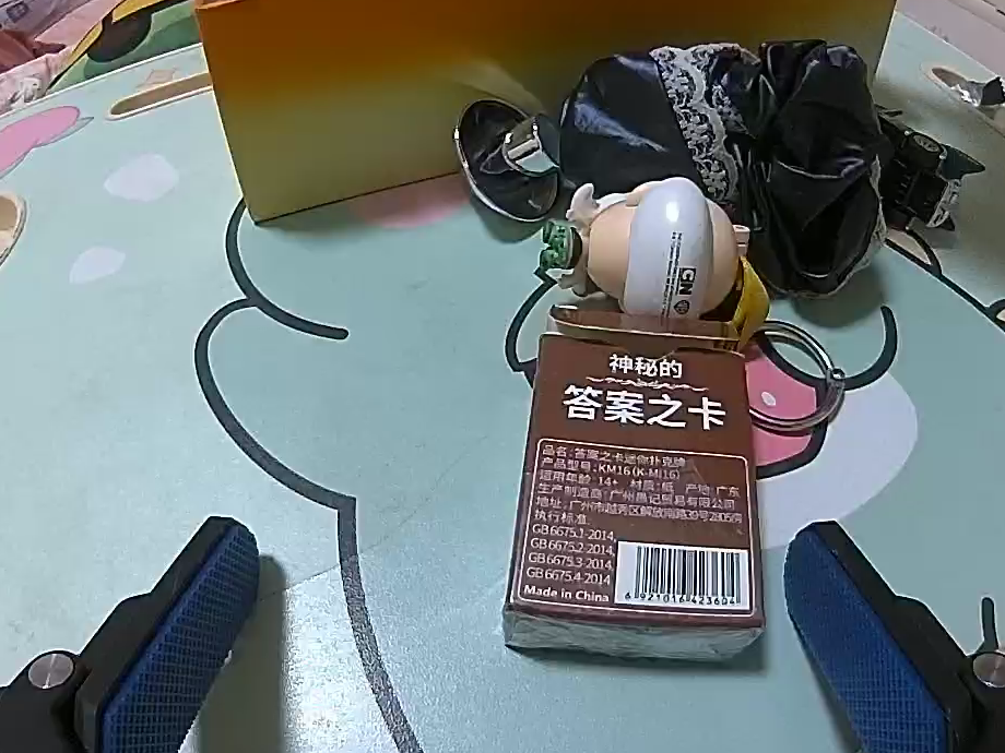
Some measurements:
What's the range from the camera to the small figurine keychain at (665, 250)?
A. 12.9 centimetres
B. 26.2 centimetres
A

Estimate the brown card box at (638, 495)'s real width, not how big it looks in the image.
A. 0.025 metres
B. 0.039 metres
B

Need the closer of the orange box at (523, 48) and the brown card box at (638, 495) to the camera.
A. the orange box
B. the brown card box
B

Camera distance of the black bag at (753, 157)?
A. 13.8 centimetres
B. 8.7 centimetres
A

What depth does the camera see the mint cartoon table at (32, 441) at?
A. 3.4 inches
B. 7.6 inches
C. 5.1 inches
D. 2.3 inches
C

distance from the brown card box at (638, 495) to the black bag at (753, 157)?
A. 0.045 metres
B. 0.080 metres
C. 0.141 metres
B

